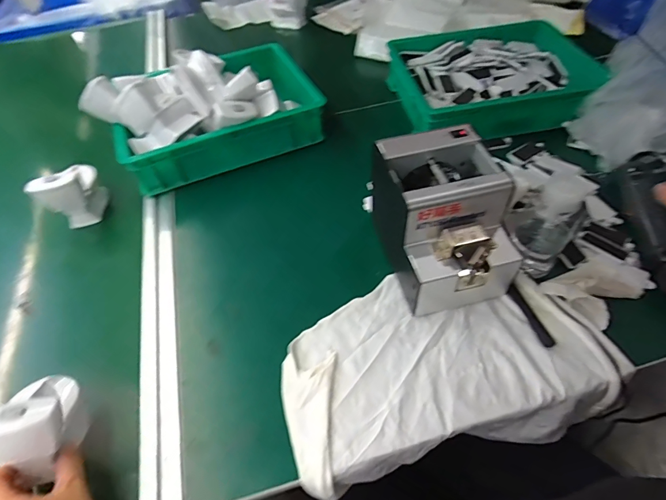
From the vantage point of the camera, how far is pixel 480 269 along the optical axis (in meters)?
0.453

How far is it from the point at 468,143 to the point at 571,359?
27.7 cm

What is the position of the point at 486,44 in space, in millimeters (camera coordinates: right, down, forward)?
(304, -406, 785)

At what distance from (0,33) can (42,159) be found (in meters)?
0.578

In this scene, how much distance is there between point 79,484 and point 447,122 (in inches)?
26.08

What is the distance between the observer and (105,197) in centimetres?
65.0

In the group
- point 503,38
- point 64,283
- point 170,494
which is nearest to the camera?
point 170,494

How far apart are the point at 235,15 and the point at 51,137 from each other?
947 millimetres

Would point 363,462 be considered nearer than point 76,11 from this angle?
Yes

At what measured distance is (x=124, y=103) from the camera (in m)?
0.584

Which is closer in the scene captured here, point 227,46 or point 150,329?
point 150,329

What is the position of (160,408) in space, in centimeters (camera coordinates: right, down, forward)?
(-19.6, 18.0, 45.0)

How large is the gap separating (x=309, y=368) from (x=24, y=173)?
166.0 centimetres

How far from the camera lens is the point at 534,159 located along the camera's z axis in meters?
0.641

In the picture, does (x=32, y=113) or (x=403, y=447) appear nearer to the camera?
(x=403, y=447)

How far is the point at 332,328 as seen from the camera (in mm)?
490

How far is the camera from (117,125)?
25.20 inches

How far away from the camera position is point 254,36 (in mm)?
1042

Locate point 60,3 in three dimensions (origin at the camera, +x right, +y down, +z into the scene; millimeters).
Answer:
(-956, -865, 1394)

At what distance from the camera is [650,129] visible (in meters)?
0.625

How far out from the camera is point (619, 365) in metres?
0.447

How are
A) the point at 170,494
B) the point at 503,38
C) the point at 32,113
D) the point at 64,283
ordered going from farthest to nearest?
the point at 32,113 > the point at 503,38 > the point at 64,283 > the point at 170,494

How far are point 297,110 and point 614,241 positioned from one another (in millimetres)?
504
